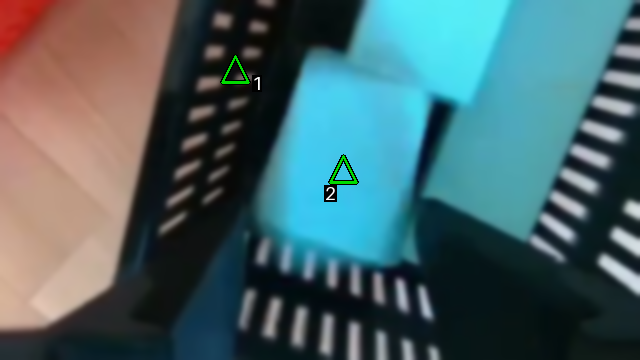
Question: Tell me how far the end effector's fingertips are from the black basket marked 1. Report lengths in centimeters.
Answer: about 4.5 cm

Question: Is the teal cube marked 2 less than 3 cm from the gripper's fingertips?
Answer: yep

